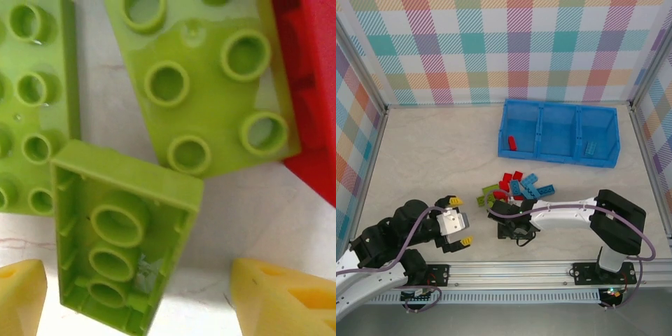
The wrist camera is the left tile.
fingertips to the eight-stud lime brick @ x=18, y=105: 2.6 in.
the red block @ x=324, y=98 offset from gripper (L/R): Right by 1.2 in.
